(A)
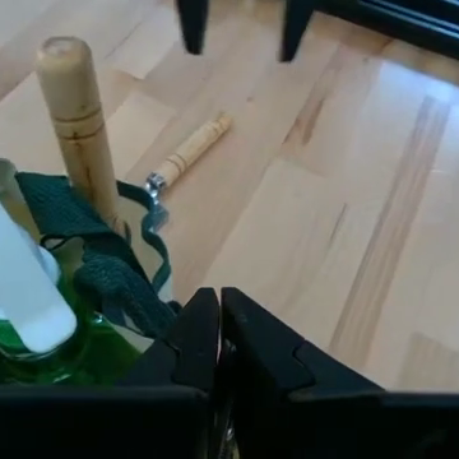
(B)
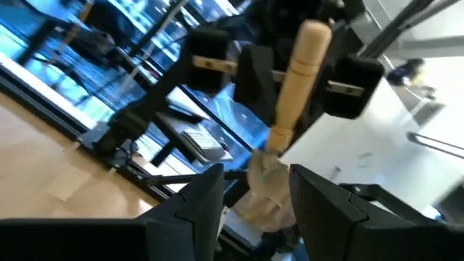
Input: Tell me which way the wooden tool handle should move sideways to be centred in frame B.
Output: left
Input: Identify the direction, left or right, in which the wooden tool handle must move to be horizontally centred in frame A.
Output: right
